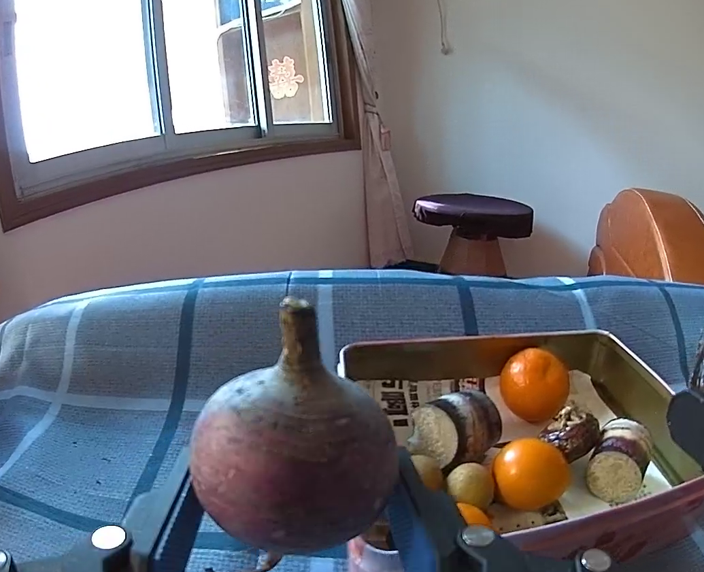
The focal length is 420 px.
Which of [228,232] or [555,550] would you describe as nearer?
[555,550]

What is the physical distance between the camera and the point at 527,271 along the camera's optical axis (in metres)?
2.40

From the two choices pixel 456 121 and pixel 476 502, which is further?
pixel 456 121

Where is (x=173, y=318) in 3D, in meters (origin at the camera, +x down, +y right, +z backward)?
(0.023, -0.135, -0.297)

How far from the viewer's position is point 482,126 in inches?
88.22

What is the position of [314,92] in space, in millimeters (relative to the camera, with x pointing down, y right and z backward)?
(-1039, -166, -2053)

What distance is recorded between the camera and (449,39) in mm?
2116

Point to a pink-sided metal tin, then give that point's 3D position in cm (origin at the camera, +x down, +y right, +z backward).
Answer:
(639,376), at (5.0, 19.4, -22.5)

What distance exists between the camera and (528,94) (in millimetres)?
2052

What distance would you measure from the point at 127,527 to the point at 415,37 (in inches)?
105.73

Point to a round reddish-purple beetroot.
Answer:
(295, 464)

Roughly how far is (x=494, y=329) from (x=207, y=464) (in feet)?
0.83

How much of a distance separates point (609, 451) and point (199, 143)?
1.52 metres

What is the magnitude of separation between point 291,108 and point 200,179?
0.79m

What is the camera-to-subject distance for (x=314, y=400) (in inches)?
3.43

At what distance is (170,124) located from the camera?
125.8 centimetres

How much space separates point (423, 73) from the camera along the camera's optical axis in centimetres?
226.5

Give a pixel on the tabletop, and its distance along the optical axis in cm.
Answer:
[101, 376], 26.9 cm

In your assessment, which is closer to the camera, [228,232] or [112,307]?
[112,307]

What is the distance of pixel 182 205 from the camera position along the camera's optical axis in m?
1.30
